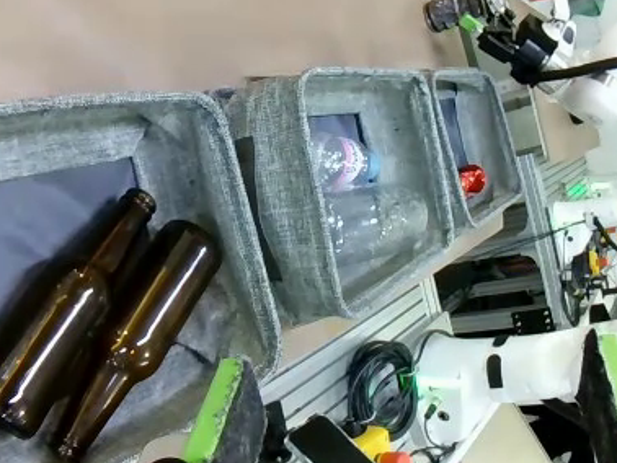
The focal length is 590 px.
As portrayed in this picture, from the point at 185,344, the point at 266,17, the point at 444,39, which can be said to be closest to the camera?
the point at 185,344

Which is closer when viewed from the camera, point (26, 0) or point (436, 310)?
point (26, 0)

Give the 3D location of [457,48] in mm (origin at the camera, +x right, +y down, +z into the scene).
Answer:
(289, -353, 1081)

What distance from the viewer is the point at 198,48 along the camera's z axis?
0.539 meters

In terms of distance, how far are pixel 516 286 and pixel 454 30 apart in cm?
128.8

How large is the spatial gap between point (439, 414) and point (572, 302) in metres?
1.253

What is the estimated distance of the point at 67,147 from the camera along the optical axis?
40.4 cm

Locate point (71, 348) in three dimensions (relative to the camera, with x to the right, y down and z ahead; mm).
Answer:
(-152, 76, 355)

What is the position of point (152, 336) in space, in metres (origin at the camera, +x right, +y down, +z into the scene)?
(-0.109, 0.074, 0.403)

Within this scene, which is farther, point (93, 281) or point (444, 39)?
point (444, 39)

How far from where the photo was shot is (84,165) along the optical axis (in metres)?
0.419

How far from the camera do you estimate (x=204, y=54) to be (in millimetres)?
543

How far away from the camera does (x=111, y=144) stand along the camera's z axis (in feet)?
1.425

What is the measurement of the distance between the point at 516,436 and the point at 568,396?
343mm

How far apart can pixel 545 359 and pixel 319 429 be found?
411mm

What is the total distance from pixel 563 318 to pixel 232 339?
5.914ft

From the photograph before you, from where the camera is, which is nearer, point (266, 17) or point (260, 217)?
point (260, 217)

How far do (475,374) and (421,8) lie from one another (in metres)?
0.632

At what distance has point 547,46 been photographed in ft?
2.848

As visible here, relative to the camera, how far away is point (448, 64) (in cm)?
102.0

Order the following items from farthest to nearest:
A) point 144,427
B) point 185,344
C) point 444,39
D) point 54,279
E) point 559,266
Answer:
point 559,266
point 444,39
point 185,344
point 144,427
point 54,279

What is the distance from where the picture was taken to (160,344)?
0.409 meters

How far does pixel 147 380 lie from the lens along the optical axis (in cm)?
43.6
